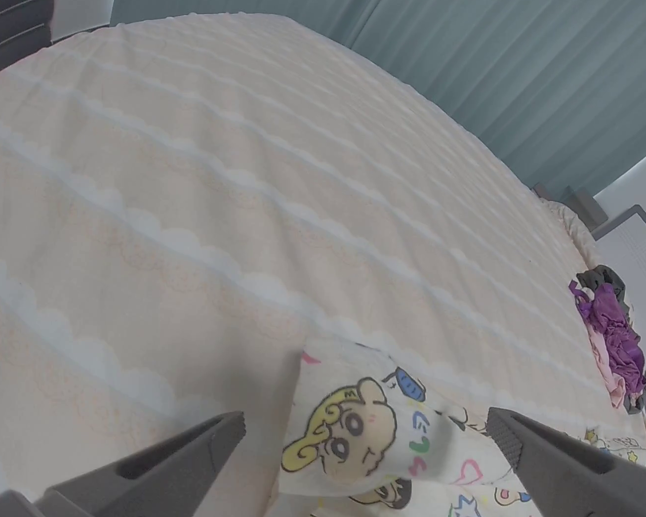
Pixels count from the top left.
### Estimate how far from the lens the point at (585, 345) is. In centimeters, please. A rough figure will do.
34 cm.

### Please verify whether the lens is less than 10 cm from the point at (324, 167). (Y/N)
N.

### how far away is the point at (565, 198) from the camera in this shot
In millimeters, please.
1246 mm.

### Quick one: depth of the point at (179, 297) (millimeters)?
127 mm.

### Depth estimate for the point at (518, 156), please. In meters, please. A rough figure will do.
1.16 m.

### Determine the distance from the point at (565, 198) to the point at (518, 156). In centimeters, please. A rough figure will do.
55 cm.

